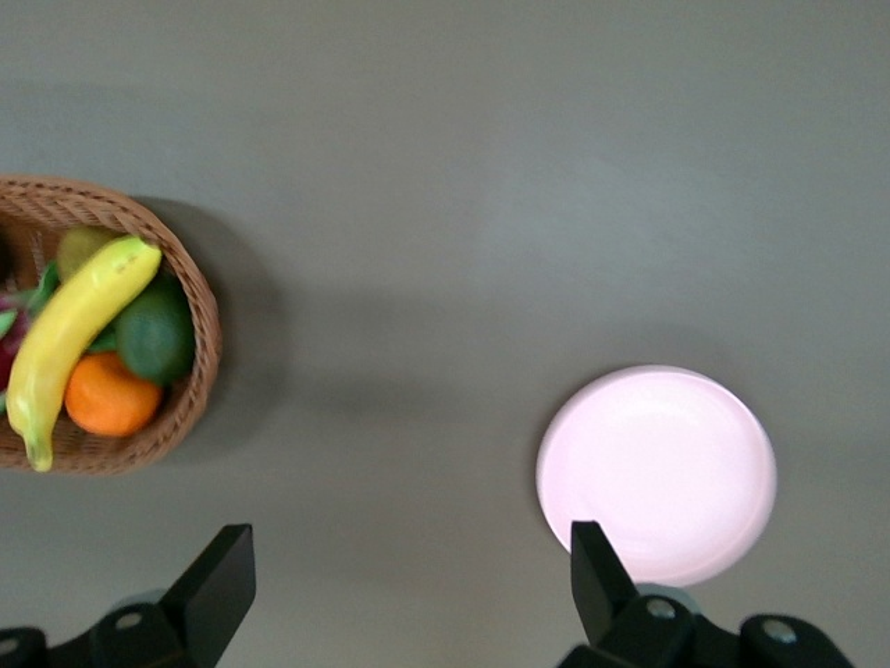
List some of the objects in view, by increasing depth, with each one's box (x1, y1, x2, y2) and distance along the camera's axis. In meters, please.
- yellow banana: [7, 235, 161, 472], 0.409 m
- green avocado: [114, 273, 196, 385], 0.422 m
- orange fruit: [64, 352, 163, 437], 0.433 m
- brown wicker basket: [0, 174, 221, 475], 0.451 m
- pink dragon fruit: [0, 262, 58, 412], 0.462 m
- pink plate: [537, 366, 776, 586], 0.479 m

